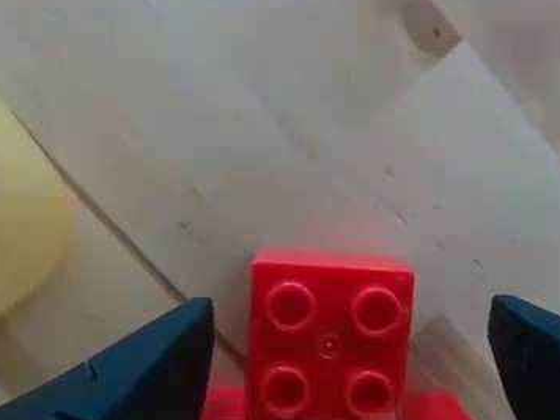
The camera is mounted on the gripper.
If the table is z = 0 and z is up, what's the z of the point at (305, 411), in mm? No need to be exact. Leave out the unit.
20
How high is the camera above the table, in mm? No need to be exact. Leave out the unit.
118
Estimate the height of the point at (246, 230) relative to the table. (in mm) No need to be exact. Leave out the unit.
0
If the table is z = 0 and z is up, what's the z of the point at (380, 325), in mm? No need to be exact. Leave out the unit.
20
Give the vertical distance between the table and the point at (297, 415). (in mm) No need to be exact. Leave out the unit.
20
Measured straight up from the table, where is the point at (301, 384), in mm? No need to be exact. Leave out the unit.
21
